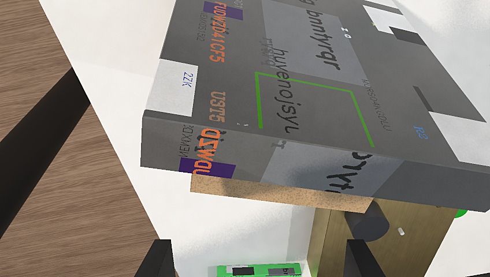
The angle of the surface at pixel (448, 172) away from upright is 77 deg.
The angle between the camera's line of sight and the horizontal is 56 deg.
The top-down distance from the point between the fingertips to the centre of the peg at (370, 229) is 0.20 meters.
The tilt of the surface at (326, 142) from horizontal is 77 deg.
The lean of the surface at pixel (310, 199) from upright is 90 deg.
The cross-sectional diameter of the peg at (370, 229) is 0.04 meters.
